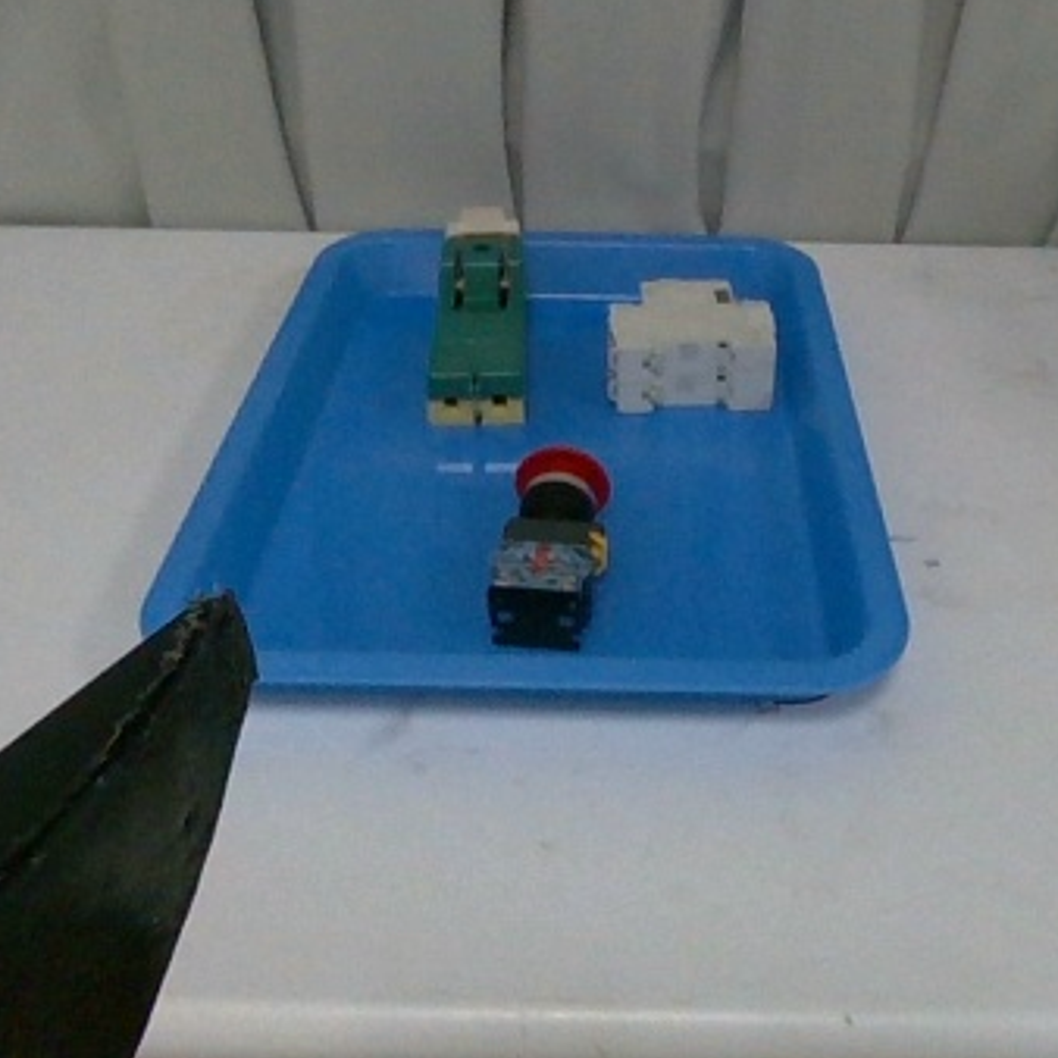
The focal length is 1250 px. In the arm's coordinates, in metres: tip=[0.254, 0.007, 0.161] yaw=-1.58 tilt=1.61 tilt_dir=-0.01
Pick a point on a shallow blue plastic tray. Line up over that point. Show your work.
Shallow blue plastic tray: pixel (345, 524)
Spot straight below the gripper: below the image
Gap right in the image ≈ -0.118 m
Gap up in the image ≈ 0.346 m
Image right, in the arm's axes = (cos(yaw), sin(yaw)) = (cos(-1.58), sin(-1.58)) = (-0.009, -1.000)
Image up, in the arm's axes = (-sin(yaw), cos(yaw)) = (1.000, -0.009)
Move = gap right × image right + gap up × image up = -0.118 × (-0.009, -1.000) + 0.346 × (1.000, -0.009) = (0.347, 0.115) m
Goal = tip + move = (0.254, 0.007) + (0.347, 0.115) = (0.601, 0.122) m
Distance to move = √(0.347² + 0.115²) = 0.366 m
Lined up before moving (within 0.02 m)? 0.366 ≥ 0.02, so no
